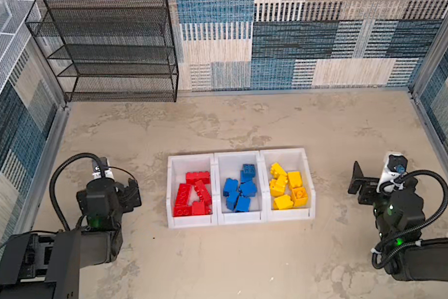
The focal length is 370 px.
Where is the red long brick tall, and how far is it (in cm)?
(182, 208), 94.2 cm
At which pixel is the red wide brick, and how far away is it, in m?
(192, 177), 0.995 m
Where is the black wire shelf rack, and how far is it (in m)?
(101, 46), 1.118 m
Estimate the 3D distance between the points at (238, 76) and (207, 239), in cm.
54.6
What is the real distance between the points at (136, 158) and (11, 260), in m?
0.602
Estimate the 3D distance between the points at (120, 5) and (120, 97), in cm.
33.3
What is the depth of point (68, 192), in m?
1.021
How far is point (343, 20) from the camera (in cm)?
107.3
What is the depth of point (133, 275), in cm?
86.4
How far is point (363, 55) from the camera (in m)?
1.166
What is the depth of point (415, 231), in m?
0.701
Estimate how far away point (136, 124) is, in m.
1.156
